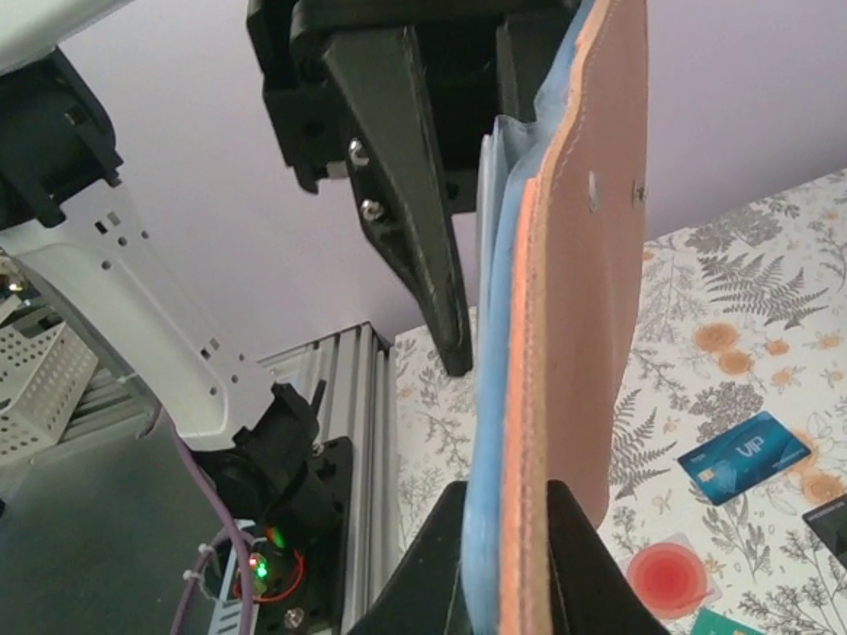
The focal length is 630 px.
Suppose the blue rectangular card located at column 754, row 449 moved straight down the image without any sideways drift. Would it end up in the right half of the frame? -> Yes
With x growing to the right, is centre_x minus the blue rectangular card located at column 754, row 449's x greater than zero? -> No
